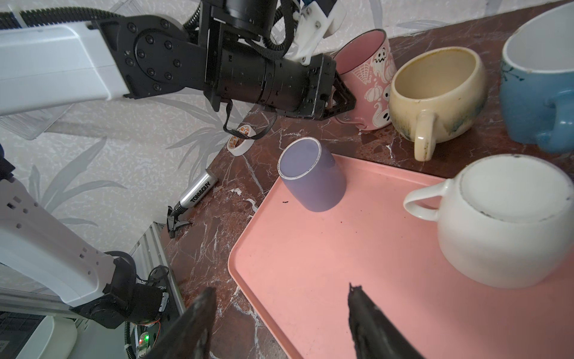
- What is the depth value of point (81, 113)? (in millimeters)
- 518 millimeters
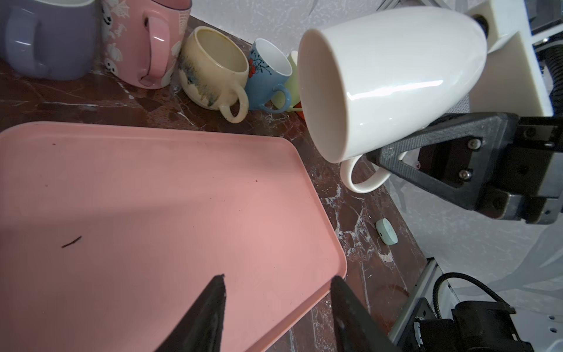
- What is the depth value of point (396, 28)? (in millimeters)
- 106 millimeters
